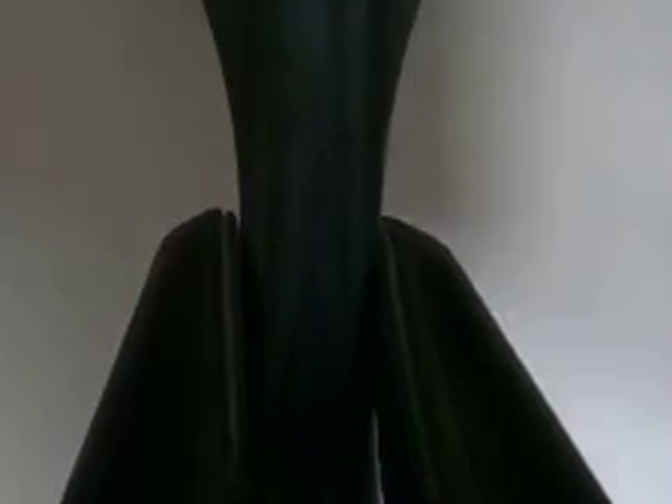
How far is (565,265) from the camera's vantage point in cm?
18.2

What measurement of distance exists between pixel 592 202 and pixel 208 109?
0.229 ft

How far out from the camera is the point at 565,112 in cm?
17.7

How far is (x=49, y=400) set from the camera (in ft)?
0.573

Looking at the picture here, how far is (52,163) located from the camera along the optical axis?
6.64 inches

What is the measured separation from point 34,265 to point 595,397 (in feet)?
0.343

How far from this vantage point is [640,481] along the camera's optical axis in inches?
7.45

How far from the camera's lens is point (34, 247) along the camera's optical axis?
17.1cm

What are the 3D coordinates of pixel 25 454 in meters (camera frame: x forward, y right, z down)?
(0.175, -0.057, 0.037)

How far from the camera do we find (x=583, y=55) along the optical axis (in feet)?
0.579

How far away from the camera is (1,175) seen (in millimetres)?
168

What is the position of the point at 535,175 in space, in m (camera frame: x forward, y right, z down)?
(0.179, 0.034, -0.013)

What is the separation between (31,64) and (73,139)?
0.015 meters

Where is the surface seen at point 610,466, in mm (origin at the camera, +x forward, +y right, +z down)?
(188, 50, 40)

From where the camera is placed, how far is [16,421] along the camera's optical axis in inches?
6.86

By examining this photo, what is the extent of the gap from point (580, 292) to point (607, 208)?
0.016 metres
